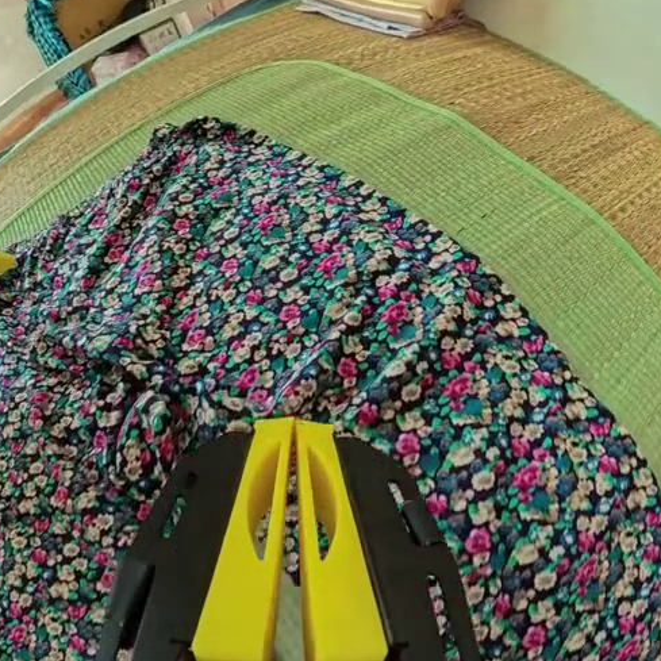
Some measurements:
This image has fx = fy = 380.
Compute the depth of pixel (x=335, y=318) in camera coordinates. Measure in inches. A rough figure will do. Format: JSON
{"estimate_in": 10}
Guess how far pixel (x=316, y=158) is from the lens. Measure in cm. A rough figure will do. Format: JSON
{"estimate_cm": 33}
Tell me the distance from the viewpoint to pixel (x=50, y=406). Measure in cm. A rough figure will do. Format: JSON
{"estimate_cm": 23}
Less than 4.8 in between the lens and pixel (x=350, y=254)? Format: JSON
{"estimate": false}
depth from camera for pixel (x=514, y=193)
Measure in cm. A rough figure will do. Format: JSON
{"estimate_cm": 29}
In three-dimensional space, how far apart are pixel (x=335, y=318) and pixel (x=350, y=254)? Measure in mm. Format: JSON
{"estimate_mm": 52}
